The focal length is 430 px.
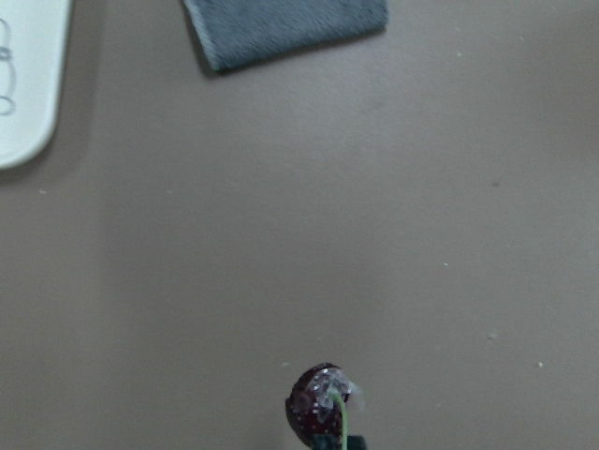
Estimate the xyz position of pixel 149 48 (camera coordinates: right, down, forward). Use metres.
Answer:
(-0.096, -0.112, 0.276)

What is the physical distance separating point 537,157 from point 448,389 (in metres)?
0.16

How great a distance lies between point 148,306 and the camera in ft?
0.83

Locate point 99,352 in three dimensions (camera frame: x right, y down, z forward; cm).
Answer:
(-11.6, 7.4, 24.9)

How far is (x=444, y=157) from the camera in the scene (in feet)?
0.91

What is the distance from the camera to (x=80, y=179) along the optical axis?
262mm

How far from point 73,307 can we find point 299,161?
159 millimetres

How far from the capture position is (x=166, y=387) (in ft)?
0.81

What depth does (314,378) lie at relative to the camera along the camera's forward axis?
7.35 inches

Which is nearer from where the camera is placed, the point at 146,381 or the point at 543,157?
the point at 146,381

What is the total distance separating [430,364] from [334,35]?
8.36 inches

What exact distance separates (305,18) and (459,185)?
0.14 metres

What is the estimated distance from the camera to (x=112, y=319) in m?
0.25

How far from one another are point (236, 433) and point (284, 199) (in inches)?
5.46

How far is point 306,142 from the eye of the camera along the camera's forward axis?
0.896 ft

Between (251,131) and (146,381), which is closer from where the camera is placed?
(146,381)

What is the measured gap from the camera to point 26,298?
0.823 ft

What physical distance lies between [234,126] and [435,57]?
5.52 inches

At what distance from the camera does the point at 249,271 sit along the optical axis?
26.0 centimetres

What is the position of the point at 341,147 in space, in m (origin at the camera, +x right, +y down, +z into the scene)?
(0.026, -0.048, 0.274)

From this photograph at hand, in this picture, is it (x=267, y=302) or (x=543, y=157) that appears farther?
(x=543, y=157)
